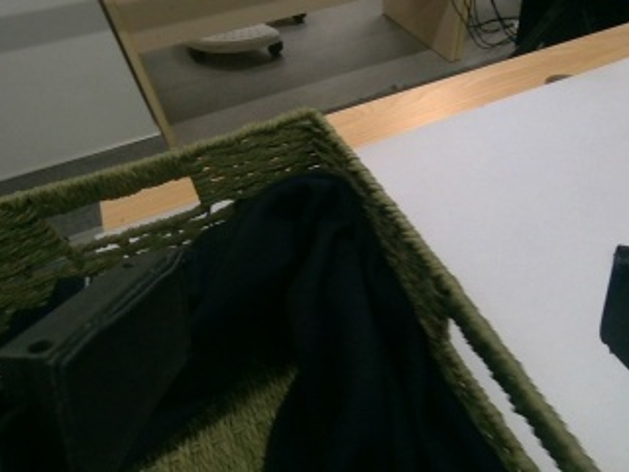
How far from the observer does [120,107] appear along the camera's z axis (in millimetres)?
1335

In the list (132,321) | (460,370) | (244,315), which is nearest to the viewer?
(132,321)

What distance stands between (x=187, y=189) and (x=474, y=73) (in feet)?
1.271

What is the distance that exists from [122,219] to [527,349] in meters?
0.371

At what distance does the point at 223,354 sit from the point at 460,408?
0.136 m

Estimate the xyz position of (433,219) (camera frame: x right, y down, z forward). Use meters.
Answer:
(0.102, -0.014, 0.358)

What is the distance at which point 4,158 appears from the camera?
51.30 inches

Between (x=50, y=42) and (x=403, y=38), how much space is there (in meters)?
1.359

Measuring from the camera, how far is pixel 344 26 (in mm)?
2006

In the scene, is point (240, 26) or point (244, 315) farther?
point (240, 26)

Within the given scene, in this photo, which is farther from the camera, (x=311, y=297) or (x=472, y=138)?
(x=472, y=138)

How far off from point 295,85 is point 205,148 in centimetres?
153.9

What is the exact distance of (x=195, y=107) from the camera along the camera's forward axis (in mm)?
1660

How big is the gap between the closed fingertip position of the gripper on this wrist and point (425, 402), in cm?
11.7

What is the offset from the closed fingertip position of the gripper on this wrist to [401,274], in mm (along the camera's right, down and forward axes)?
(26, 12, 105)

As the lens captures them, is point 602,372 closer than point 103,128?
Yes

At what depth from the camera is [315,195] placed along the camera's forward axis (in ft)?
0.798

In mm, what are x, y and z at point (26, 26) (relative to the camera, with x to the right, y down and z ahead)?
(-710, -520, 1116)

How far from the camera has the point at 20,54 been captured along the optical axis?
115.0 cm

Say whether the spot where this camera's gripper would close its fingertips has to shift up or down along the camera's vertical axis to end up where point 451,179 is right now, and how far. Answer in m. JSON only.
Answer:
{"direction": "up", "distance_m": 0.060}

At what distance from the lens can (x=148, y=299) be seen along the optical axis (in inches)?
2.93

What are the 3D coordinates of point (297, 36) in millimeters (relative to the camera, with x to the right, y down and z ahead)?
(-74, -924, 1982)

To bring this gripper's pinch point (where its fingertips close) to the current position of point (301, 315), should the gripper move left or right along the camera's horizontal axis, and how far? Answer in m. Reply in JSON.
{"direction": "left", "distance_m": 0.025}

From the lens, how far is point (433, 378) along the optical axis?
0.209 metres

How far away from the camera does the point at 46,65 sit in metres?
1.187

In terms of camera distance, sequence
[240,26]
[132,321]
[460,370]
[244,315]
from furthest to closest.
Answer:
[240,26]
[244,315]
[460,370]
[132,321]

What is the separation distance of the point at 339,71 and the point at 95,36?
89.4cm
